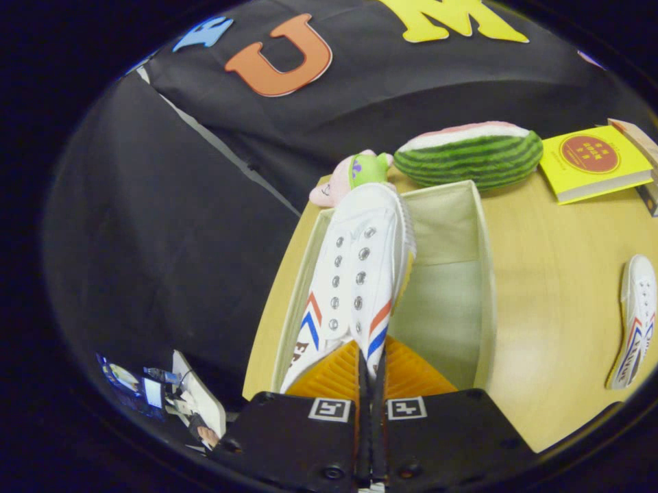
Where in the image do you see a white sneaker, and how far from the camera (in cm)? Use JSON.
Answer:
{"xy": [354, 274], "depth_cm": 14.0}

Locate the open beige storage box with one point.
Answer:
(486, 287)

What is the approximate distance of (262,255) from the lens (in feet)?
3.092

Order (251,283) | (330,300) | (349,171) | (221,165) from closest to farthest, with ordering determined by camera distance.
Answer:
(330,300)
(349,171)
(221,165)
(251,283)

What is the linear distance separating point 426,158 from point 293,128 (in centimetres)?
52.0

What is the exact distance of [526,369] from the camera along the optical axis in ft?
0.486

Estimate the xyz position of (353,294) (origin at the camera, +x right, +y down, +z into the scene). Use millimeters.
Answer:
(15, 35, 135)

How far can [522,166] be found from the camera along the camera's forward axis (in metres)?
0.238

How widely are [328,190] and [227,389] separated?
4.001 feet

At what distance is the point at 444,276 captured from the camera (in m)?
0.293

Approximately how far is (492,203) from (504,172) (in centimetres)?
7.7

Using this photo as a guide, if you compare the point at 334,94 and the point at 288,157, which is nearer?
the point at 334,94

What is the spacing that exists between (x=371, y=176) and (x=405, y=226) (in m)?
0.327

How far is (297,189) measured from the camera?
925 mm

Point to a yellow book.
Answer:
(591, 165)

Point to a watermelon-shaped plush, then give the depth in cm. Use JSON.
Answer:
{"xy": [472, 153], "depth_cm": 26.4}

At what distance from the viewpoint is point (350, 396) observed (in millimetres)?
73

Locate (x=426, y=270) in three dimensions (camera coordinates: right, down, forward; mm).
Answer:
(151, 43, 318)

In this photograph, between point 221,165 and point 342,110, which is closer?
point 342,110

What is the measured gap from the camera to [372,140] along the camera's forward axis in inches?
23.56

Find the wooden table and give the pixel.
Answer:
[561, 259]

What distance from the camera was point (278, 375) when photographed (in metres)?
0.206
